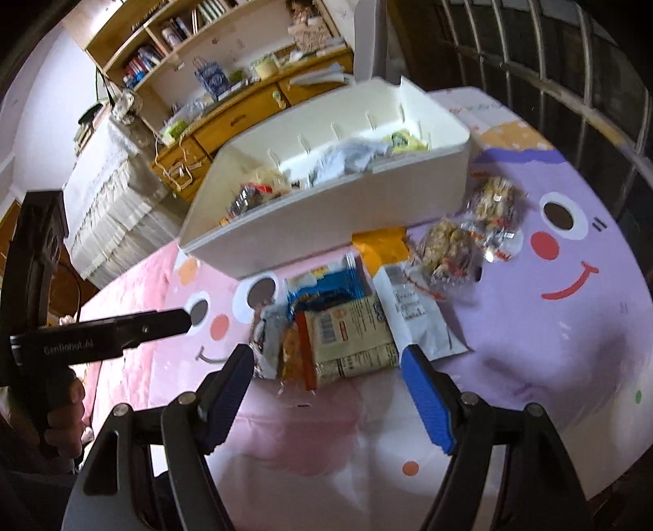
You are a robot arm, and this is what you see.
I need the actual distance from the surface at (403, 209) to the surface at (361, 479), not the on-screen one. (Unit: mm) Digits only.
233
Estimate the camera's range to the beige cracker pack at (352, 334). (Unit: mm) Digits only.
195
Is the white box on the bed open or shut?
The white box is open at the top.
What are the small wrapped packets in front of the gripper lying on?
A pink and purple cartoon-print bedspread
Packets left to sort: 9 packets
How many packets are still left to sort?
There are 9 packets left to sort.
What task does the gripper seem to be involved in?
Putting small packets into a box
